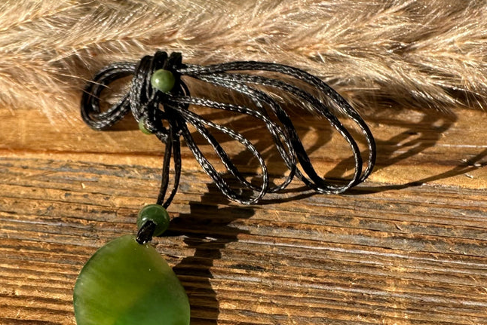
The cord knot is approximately 14 mm in width.
